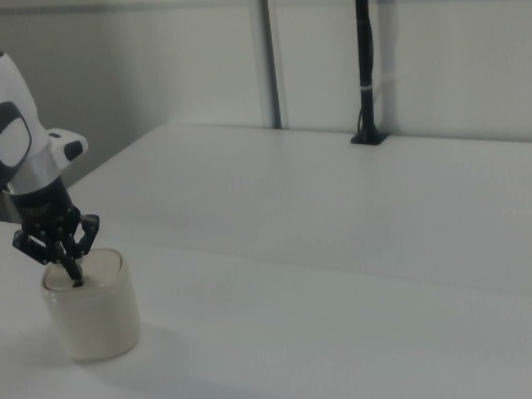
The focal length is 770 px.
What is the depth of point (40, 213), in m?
1.06
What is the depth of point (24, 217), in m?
1.07
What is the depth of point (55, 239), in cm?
112.3
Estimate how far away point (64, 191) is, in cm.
108.0
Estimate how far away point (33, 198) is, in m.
1.04
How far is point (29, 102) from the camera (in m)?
0.98
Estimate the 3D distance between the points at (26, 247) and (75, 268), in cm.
7.9
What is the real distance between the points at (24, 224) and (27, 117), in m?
0.18
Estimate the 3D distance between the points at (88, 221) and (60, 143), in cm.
12.4
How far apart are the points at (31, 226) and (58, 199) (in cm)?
7.0
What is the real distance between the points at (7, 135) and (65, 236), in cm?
22.6
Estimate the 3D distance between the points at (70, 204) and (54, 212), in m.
0.04
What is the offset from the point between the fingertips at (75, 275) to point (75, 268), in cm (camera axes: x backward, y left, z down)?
2.3, -0.5, -1.1
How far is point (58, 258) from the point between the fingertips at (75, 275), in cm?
5.1
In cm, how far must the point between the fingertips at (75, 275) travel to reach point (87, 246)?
7.0
